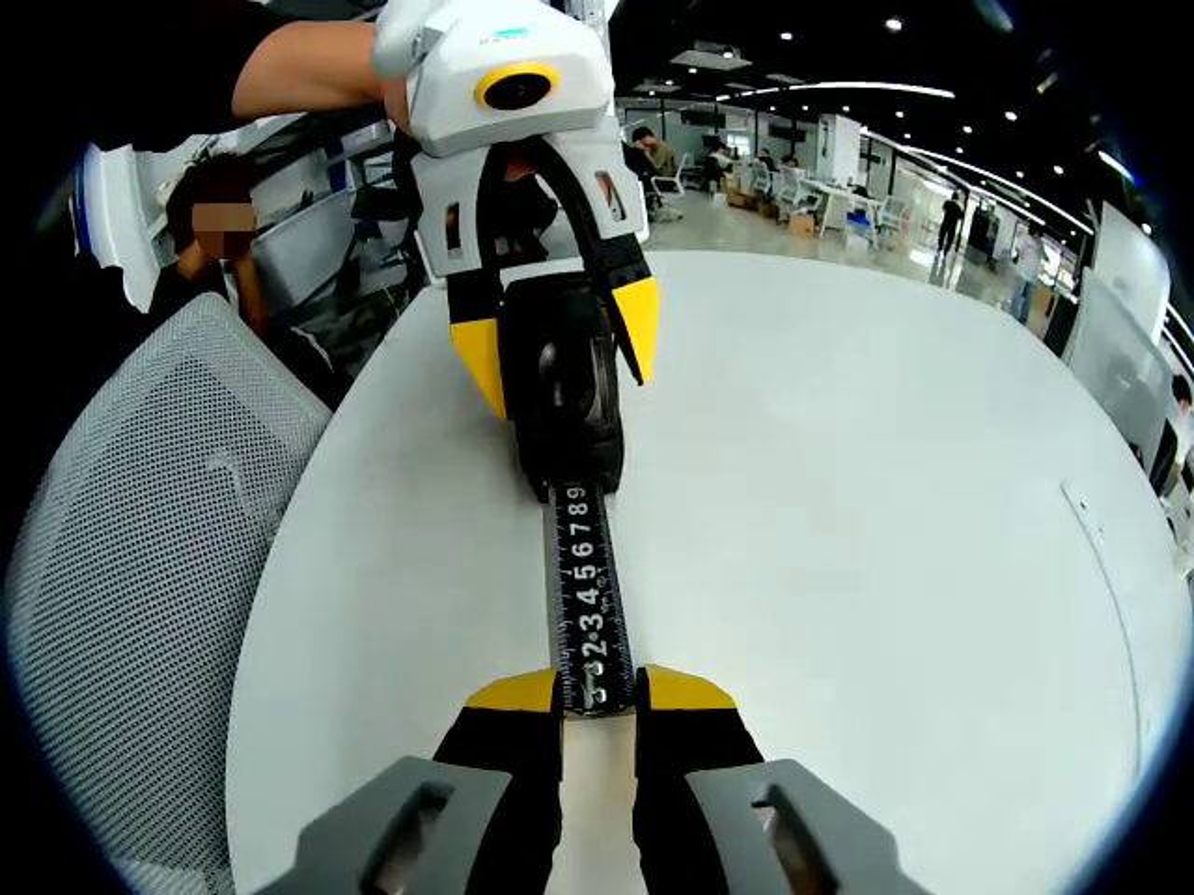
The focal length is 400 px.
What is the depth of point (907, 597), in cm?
12.7
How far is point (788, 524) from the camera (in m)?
0.159
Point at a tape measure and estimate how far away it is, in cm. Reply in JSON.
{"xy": [594, 660], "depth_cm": 11.6}
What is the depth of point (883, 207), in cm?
274.3
